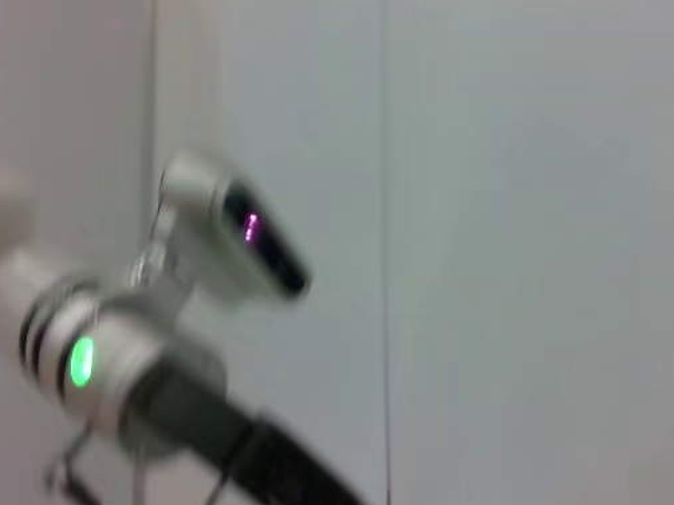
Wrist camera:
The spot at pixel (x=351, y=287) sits 72.5 centimeters from the camera.
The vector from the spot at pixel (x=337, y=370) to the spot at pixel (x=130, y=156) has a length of 74.8 centimeters.
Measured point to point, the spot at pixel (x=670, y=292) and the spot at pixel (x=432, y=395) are 23.2 centimeters apart.
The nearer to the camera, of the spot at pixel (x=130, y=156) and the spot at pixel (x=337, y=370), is the spot at pixel (x=337, y=370).
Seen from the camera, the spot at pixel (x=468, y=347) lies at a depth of 57.7 centimeters.
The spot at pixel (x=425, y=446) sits 62.3 centimeters from the camera.
